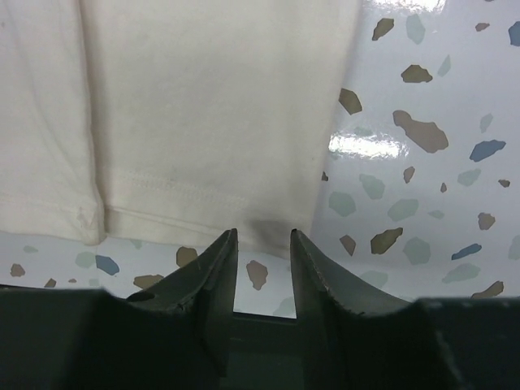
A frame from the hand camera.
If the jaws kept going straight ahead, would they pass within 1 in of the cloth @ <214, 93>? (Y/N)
N.
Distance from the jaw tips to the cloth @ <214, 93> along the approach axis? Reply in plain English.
I'd say 2 in.
